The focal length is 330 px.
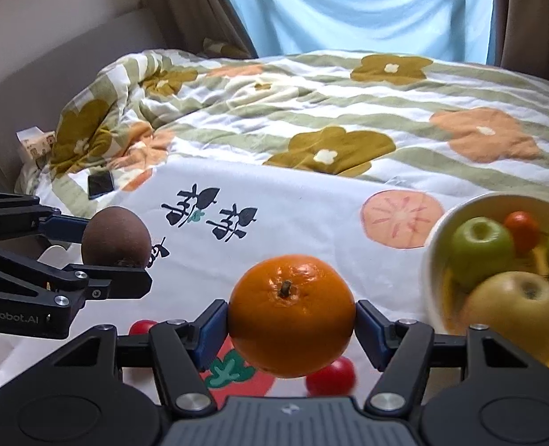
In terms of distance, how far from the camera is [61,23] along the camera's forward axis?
102.4 cm

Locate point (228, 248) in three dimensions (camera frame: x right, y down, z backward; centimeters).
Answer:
(-4.4, 2.4, -31.6)

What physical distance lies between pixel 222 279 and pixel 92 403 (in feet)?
0.789

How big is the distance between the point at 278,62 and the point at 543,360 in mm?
1240

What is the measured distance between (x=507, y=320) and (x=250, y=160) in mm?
705

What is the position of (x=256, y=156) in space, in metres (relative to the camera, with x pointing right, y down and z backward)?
(-0.044, -0.162, -0.798)

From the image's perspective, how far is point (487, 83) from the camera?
0.821 m

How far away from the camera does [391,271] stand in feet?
0.849

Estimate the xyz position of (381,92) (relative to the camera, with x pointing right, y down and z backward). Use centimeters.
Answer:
(31.1, -38.6, -89.1)

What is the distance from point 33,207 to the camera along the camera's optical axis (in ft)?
0.593

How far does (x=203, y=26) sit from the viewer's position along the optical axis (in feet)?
5.056

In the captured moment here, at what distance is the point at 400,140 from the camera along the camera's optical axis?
2.274ft

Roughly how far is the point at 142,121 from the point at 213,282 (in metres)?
0.917

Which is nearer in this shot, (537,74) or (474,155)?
(474,155)

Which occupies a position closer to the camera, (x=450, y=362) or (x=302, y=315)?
(x=450, y=362)

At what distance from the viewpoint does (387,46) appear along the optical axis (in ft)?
4.288

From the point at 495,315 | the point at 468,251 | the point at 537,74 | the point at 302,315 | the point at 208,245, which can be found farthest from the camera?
the point at 537,74

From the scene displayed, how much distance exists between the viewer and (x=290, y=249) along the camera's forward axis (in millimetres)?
300

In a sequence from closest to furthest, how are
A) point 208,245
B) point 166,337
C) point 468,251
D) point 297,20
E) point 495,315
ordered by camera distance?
point 166,337 → point 495,315 → point 468,251 → point 208,245 → point 297,20

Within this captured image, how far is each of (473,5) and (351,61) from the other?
2.198 feet

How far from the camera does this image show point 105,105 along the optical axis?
0.942m

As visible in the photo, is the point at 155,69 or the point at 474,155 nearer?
the point at 474,155

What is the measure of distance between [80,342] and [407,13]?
1585 millimetres
